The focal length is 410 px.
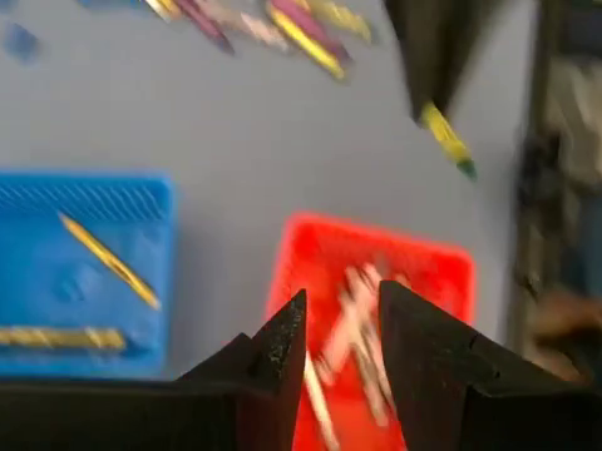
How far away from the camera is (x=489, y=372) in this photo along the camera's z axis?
0.060 metres

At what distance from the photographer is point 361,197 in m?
0.312

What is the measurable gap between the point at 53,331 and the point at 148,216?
9.6cm

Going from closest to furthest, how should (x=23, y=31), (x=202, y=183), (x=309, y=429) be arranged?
(x=309, y=429)
(x=202, y=183)
(x=23, y=31)

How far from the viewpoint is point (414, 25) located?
0.587 feet

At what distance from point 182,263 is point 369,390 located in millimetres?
153

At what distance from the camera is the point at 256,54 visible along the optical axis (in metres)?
0.338

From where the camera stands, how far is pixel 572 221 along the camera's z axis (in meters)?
0.280

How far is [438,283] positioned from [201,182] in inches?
7.20

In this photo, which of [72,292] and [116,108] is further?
[116,108]

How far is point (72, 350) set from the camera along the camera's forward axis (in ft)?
0.841

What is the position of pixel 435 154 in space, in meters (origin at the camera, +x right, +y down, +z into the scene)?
(0.108, -0.057, 0.328)

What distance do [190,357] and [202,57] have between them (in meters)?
0.236

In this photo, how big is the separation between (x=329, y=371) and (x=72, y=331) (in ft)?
0.559

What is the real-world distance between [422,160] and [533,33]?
17.6cm

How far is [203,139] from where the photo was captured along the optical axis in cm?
31.3

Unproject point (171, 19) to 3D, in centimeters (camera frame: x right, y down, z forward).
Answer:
(-11.0, -17.4, 34.0)

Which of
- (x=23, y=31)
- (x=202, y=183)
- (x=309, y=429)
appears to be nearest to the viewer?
(x=309, y=429)

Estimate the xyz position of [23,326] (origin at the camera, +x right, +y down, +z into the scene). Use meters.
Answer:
(-0.184, 0.067, 0.262)

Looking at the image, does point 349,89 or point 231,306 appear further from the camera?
point 349,89

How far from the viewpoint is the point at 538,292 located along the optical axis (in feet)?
0.988

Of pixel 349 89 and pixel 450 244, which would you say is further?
pixel 349 89

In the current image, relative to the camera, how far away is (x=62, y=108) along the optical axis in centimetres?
31.0
